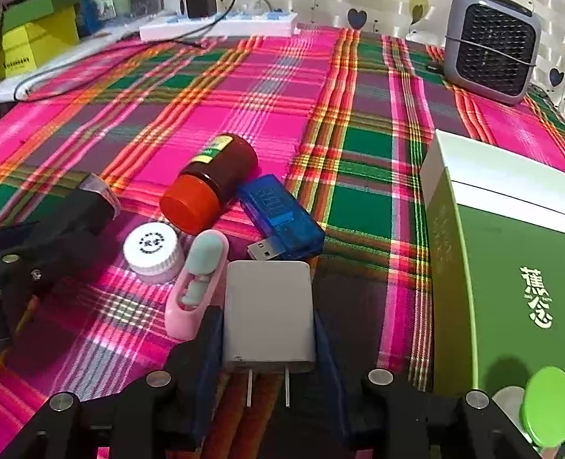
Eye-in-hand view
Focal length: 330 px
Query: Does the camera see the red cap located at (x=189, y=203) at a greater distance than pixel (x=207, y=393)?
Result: yes
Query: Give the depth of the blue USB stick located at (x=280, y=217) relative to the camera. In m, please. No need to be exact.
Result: roughly 0.16 m
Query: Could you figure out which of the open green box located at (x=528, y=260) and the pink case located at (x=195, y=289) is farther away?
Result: the open green box
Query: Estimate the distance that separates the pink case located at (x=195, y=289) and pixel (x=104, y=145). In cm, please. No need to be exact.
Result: roughly 17 cm
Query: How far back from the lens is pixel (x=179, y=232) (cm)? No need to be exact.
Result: roughly 17 cm
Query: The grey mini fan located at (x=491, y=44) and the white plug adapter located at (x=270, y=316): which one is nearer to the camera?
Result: the white plug adapter
